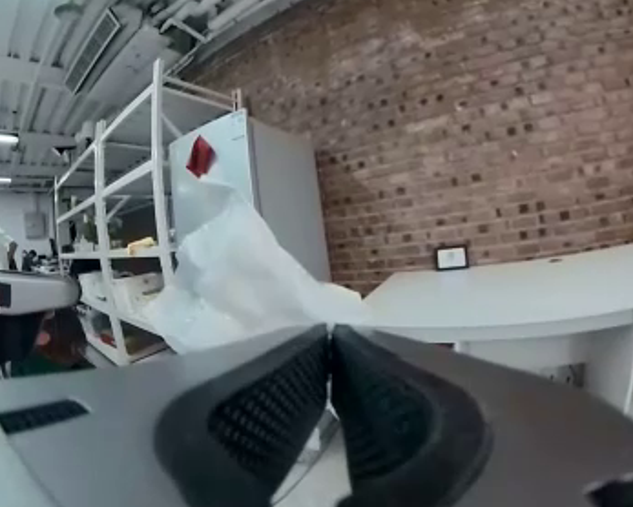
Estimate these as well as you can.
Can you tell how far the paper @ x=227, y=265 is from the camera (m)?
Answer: Looking through the camera, the paper @ x=227, y=265 is about 0.134 metres away.
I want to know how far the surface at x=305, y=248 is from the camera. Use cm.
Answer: In camera coordinates, the surface at x=305, y=248 has a depth of 131.0 centimetres.
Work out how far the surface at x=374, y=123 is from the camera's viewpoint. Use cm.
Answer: In this image, the depth of the surface at x=374, y=123 is roughly 130.5 centimetres.
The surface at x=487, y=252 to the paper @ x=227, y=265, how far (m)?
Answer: The straight-line distance between the surface at x=487, y=252 and the paper @ x=227, y=265 is 1.322 metres.
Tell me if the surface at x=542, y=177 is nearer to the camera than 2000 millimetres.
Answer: yes
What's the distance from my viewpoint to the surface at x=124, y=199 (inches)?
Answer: Relative to the camera, the surface at x=124, y=199 sits at a depth of 74.5 inches.
